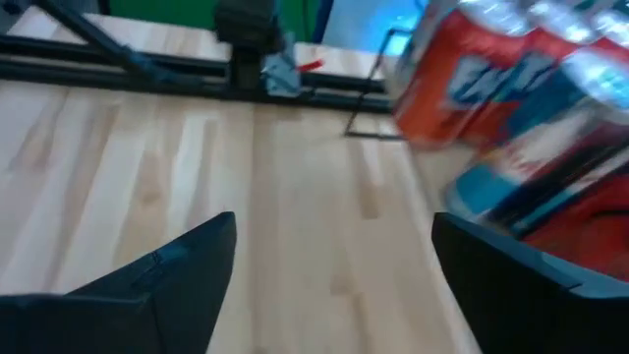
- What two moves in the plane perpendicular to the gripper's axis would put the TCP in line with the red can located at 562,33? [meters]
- In the end effector's frame, pointing the fingers straight at the red can located at 562,33 calls for a shift of 0.175 meters to the right and 0.070 meters up.
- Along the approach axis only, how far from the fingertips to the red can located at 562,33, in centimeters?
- The axial distance from the jaws to the red can located at 562,33 is 16.1 centimeters.
